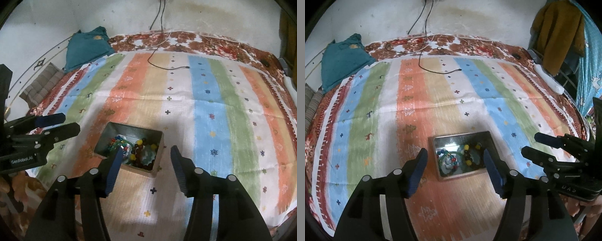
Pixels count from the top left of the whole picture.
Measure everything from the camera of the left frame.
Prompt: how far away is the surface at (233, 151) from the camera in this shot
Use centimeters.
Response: The depth is 24.8 centimeters.

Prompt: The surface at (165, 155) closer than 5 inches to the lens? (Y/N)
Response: N

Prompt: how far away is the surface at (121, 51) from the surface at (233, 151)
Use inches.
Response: It's about 32.9 inches.

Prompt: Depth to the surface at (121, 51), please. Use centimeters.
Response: 69.9 centimeters from the camera.

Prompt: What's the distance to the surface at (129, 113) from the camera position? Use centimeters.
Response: Depth: 36.7 centimeters.

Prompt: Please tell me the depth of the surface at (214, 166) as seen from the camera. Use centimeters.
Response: It's 23.5 centimeters away.

